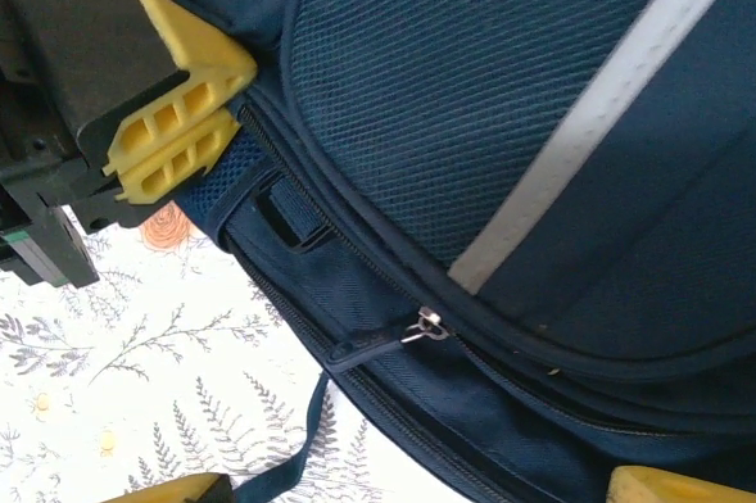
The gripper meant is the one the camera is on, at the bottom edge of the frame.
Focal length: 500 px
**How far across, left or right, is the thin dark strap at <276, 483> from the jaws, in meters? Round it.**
Left 0.06 meters.

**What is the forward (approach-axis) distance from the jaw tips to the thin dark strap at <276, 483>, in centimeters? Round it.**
10 centimeters.

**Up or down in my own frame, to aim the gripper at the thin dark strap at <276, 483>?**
Down.

